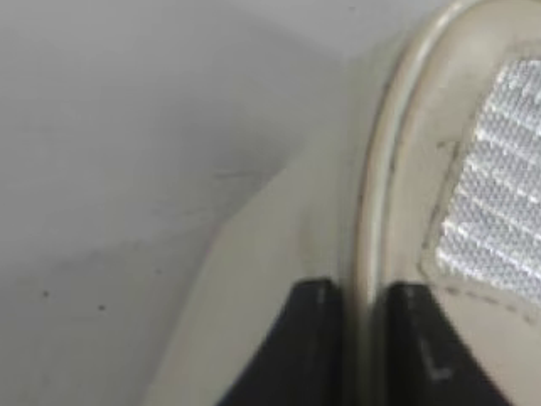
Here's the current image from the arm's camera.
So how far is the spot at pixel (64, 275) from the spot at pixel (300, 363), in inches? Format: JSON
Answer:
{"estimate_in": 6.1}
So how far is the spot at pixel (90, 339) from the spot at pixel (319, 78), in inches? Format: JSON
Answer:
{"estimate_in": 4.2}
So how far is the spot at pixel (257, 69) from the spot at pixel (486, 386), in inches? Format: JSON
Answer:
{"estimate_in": 7.4}
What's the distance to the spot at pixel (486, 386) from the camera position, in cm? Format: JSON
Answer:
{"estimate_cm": 8.9}
